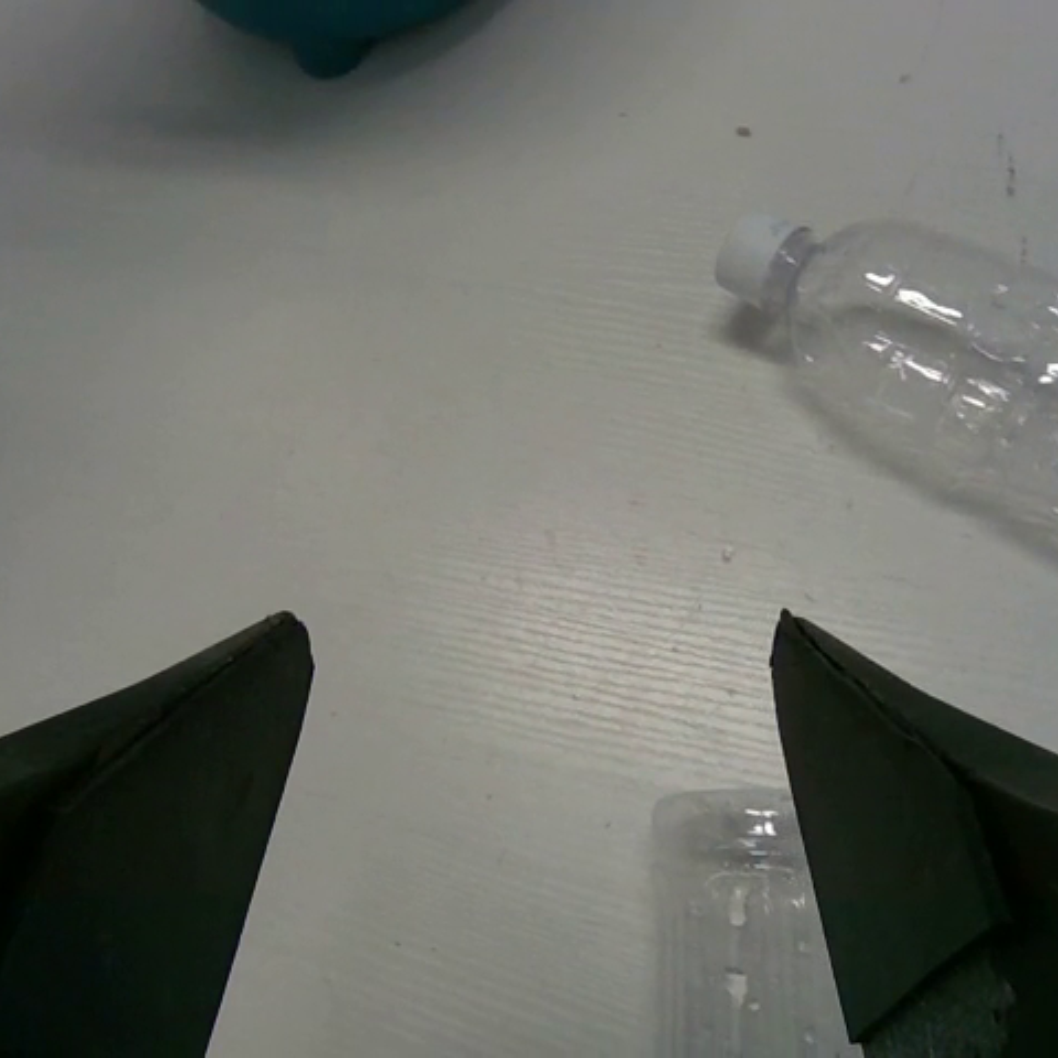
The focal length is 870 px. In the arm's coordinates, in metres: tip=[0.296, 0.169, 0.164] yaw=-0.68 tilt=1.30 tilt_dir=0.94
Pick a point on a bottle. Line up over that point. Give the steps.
Bottle: pixel (1039, 406)
Spot straight below the gripper: (629, 772)
Offset right in the image ≈ 0.142 m
Offset up in the image ≈ 0.112 m
Image right, in the arm's axes = (cos(yaw), sin(yaw)) = (cos(-0.68), sin(-0.68)) = (0.778, -0.629)
Image up, in the arm's axes = (-sin(yaw), cos(yaw)) = (0.629, 0.778)
Move = offset right × image right + offset up × image up = 0.142 × (0.778, -0.629) + 0.112 × (0.629, 0.778) = (0.181, -0.002) m
Target = tip + move = (0.296, 0.169) + (0.181, -0.002) = (0.477, 0.167) m
Distance to move = √(0.181² + (-0.002)²) = 0.181 m
Already lined up (within 0.02 m)? 0.181 ≥ 0.02, so no
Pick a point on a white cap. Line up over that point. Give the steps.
White cap: pixel (759, 236)
Spot straight below the gripper: (629, 772)
Offset right in the image ≈ 0.053 m
Offset up in the image ≈ 0.174 m
Image right, in the arm's axes = (cos(yaw), sin(yaw)) = (cos(-0.68), sin(-0.68)) = (0.778, -0.629)
Image up, in the arm's axes = (-sin(yaw), cos(yaw)) = (0.629, 0.778)
Move = offset right × image right + offset up × image up = 0.053 × (0.778, -0.629) + 0.174 × (0.629, 0.778) = (0.151, 0.102) m
Target = tip + move = (0.296, 0.169) + (0.151, 0.102) = (0.447, 0.271) m
Distance to move = √(0.151² + 0.102²) = 0.182 m
Already lined up (within 0.02 m)? 0.182 ≥ 0.02, so no
